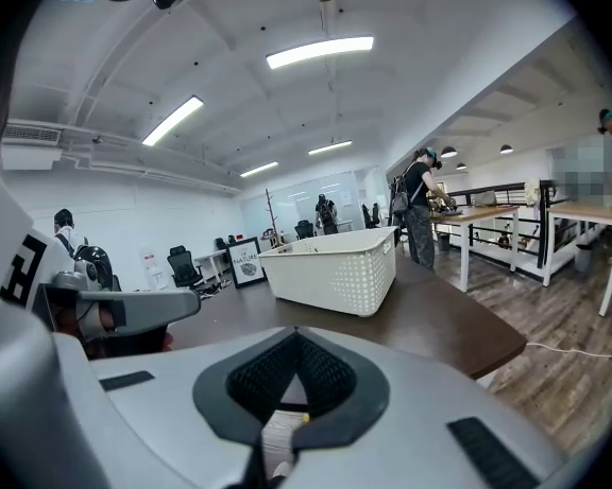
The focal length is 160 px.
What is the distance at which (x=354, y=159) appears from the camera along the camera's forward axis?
4918 millimetres

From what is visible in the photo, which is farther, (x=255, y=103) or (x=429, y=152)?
(x=255, y=103)

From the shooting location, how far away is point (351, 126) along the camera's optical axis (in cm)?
412.3

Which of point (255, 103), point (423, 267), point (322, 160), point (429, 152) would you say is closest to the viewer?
point (423, 267)

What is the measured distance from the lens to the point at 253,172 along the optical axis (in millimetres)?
4751

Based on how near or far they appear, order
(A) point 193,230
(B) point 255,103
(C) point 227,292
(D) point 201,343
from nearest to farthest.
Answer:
(D) point 201,343 < (C) point 227,292 < (B) point 255,103 < (A) point 193,230

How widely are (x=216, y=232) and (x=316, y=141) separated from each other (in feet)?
14.238

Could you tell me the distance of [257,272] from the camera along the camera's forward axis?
27.47 inches

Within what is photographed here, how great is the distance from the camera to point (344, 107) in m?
3.279

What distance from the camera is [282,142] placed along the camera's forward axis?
14.842ft

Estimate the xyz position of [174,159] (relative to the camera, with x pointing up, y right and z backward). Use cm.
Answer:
(220.2, -329.8, -309.4)

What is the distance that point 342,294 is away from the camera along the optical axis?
0.310 m

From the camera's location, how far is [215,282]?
369.3cm

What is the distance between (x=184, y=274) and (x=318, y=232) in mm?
3462

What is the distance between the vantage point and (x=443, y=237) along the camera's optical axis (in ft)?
8.576

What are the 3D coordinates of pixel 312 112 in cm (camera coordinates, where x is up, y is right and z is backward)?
(329.9, 20.3, -339.4)

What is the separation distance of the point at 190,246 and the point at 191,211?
1020 millimetres

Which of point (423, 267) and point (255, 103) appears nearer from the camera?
point (423, 267)

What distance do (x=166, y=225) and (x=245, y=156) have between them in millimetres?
3293

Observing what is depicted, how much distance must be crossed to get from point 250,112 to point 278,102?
700 millimetres

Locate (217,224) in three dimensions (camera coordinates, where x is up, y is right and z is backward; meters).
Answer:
(0.668, -2.850, -4.738)

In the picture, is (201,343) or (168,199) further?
(168,199)

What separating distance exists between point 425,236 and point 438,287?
4.418ft
